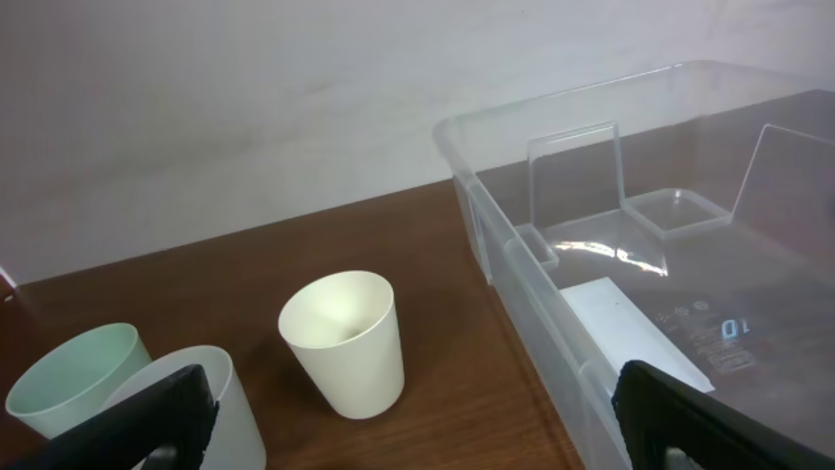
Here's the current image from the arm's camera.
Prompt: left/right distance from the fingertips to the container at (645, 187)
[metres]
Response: right 0.246

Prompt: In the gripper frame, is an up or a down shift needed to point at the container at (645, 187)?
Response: down

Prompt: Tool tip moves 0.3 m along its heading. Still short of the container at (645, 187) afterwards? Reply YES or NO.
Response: YES.

